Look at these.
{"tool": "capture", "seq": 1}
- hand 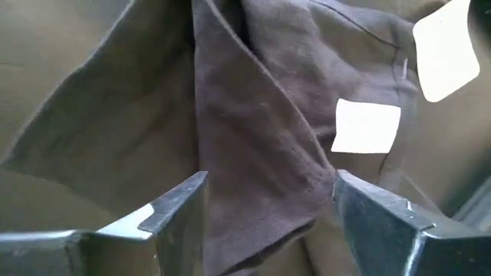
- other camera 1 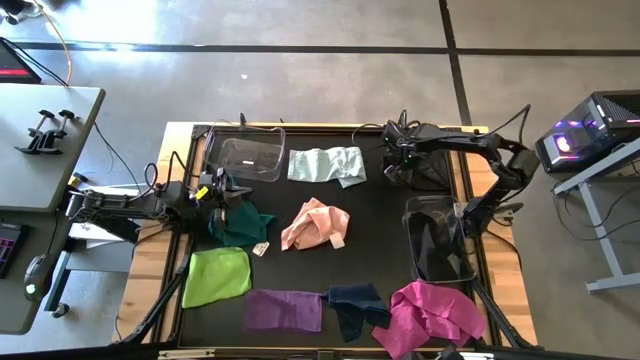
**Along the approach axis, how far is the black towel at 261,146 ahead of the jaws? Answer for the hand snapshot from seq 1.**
The gripper's remaining advance to be level with the black towel at 261,146 is 1.7 cm.

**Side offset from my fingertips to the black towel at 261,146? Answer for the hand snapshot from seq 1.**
The off-center distance of the black towel at 261,146 from the gripper centerline is 0.5 cm left.

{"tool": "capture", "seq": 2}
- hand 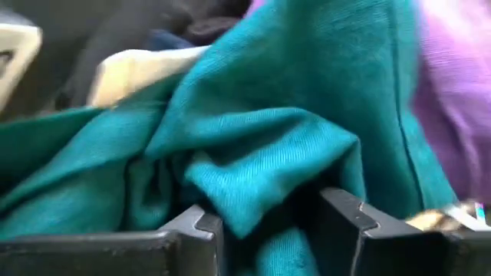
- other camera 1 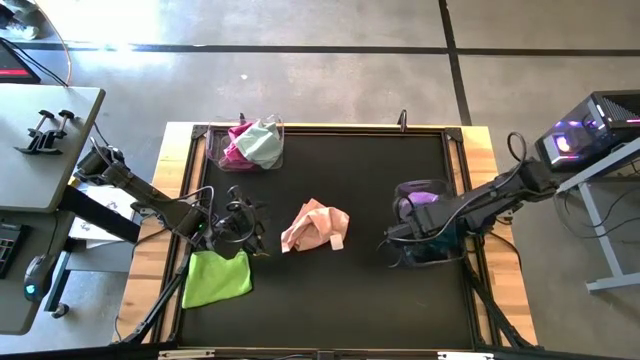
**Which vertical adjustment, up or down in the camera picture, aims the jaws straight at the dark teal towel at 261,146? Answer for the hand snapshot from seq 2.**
In the wrist camera frame, the gripper points at the dark teal towel at 261,146 by going up.

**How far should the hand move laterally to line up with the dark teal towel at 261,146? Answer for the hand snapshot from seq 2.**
The off-center distance of the dark teal towel at 261,146 from the gripper centerline is 0.6 cm left.

